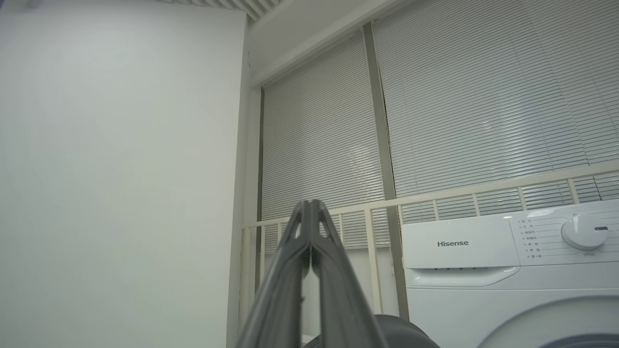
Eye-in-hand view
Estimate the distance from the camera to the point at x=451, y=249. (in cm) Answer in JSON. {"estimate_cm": 45.8}
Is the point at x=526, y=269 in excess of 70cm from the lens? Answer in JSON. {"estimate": false}
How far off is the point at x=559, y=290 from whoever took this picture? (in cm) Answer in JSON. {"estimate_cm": 35.0}
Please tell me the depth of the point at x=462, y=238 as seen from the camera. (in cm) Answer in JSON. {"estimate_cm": 45.4}
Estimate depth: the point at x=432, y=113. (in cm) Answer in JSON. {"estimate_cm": 79.8}
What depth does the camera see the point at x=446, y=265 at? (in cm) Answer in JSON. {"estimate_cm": 45.3}
